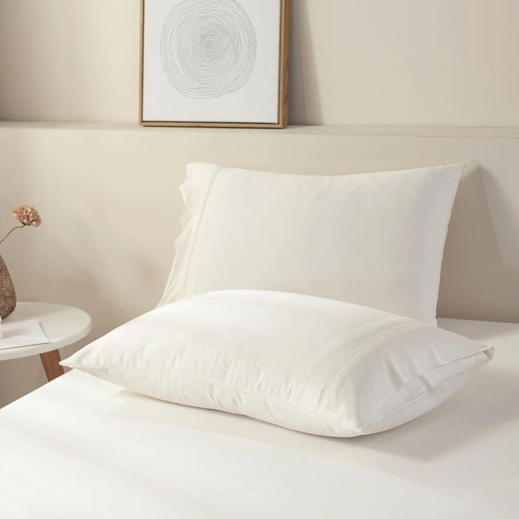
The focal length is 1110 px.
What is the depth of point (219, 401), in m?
1.883
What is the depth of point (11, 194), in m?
2.786
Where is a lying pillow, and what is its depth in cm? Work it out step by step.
Location: (286, 360)
Edges: (61, 362), (488, 360)
Apparent span = √((488 − 61)² + (362 − 360)²) = 427 px
True span ≈ 72.0 cm
Distance from the camera = focal length × true span ÷ apparent span = 1110 × 72.0 ÷ 427 = 187.2 cm
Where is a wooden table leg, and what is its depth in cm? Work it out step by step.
Location: (52, 365)
Edges: (48, 352), (55, 378)
Apparent span = √((55 − 48)² + (378 − 352)²) = 27 px
True span ≈ 6.2 cm
Distance from the camera = focal length × true span ÷ apparent span = 1110 × 6.2 ÷ 27 = 254.9 cm
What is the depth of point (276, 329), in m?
1.906
